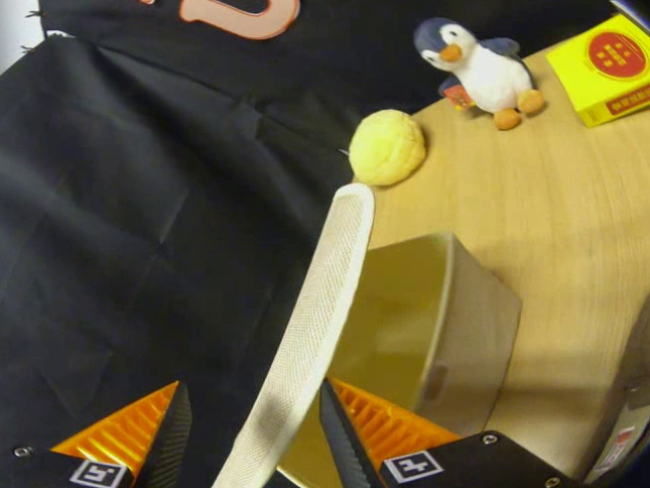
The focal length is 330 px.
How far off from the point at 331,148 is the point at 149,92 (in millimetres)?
678

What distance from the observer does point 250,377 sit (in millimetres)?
912

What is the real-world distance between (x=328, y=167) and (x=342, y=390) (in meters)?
1.068

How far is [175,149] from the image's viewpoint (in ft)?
3.097

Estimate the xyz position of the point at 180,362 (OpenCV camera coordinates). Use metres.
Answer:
(-0.391, 0.389, 0.814)

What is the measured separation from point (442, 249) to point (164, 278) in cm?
81.6

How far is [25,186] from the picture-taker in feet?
2.185

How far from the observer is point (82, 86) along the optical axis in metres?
0.790

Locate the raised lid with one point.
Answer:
[313, 327]

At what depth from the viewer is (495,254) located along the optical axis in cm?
39.5

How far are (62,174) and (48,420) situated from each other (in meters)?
0.857

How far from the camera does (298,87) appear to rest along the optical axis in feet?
3.048

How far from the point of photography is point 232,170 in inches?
41.25

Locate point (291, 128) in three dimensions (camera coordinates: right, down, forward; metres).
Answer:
(-0.097, -0.451, 1.065)

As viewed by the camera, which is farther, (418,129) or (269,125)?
(269,125)

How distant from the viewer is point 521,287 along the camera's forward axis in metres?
0.338

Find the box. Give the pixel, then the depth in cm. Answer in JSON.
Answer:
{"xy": [449, 316], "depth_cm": 22.1}

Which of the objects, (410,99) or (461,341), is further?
(410,99)

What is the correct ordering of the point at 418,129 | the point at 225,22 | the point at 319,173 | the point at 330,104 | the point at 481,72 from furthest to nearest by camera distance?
the point at 319,173, the point at 330,104, the point at 225,22, the point at 418,129, the point at 481,72
